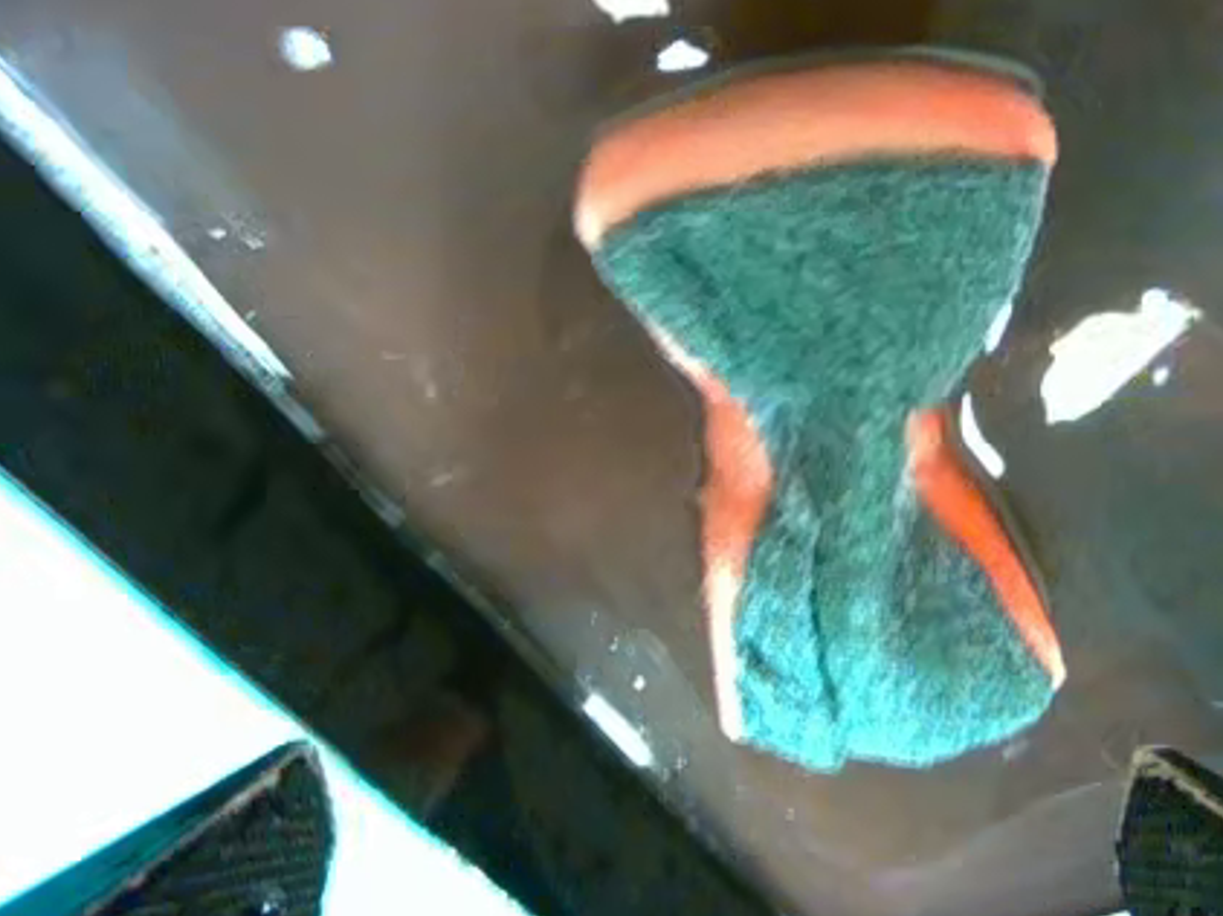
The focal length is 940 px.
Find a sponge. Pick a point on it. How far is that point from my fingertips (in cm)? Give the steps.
Where the fingertips would meet: at (720, 797), depth ≈ 9.5 cm
Sponge: at (810, 204), depth ≈ 9.6 cm
Forward = object depth - fingertip depth = 9.6 - 9.5 = 0.1 cm
Right of the fingertips ≈ 0.9 cm
Down from the fingertips ≈ -6.0 cm
Total distance = √(forward² + right² + down²) = √(0.1² + 0.9² + (-6.0)²) = 6.1 cm
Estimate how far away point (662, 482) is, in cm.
14.4
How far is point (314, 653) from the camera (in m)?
0.128
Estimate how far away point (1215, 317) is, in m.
0.123
